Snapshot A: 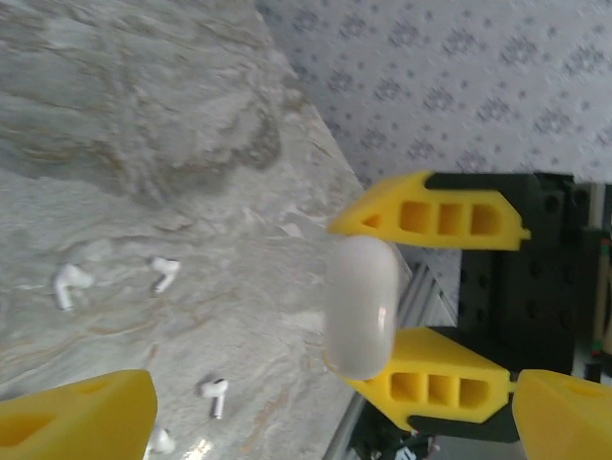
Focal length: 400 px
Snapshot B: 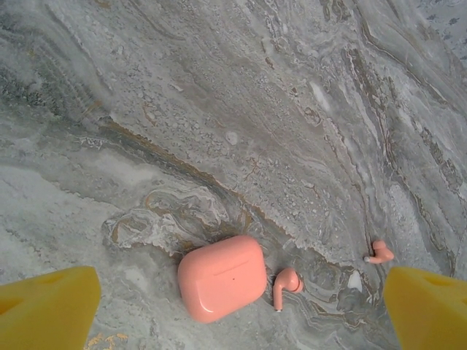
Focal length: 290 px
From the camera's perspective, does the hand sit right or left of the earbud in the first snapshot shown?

right

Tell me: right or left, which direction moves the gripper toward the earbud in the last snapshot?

right

